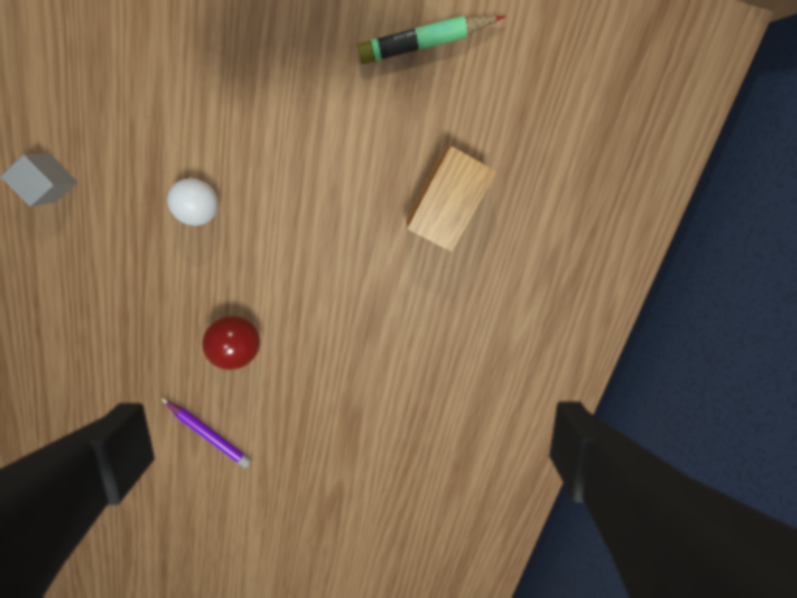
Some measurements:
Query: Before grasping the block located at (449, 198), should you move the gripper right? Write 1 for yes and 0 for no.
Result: 1
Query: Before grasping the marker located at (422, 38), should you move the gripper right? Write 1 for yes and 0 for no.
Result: 1
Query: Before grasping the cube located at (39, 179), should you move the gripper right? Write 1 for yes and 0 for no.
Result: 0
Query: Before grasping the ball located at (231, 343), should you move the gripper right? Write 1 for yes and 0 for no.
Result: 0
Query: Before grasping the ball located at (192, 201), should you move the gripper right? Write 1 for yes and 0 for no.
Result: 0
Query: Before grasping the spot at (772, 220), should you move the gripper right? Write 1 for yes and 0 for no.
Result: 1
